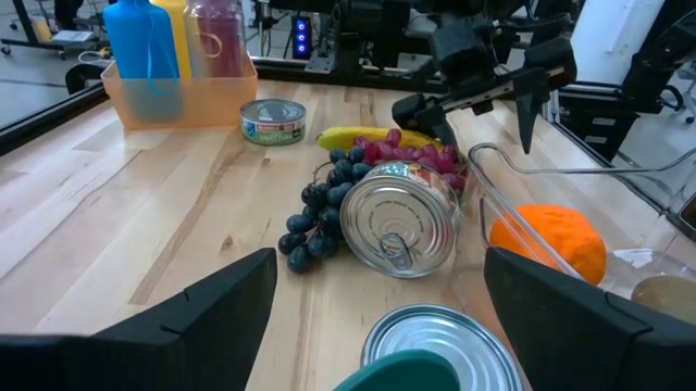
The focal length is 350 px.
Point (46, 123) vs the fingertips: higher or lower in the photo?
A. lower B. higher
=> B. higher
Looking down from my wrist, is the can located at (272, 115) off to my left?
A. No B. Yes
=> B. Yes
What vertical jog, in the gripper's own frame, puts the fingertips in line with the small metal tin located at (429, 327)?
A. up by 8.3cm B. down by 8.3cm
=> B. down by 8.3cm
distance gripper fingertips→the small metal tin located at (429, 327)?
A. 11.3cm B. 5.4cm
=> A. 11.3cm
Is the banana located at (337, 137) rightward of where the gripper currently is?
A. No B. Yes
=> A. No
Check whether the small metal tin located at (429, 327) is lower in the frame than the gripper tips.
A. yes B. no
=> A. yes
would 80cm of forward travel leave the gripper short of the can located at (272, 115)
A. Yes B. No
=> B. No
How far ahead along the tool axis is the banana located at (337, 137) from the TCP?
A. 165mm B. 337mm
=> B. 337mm
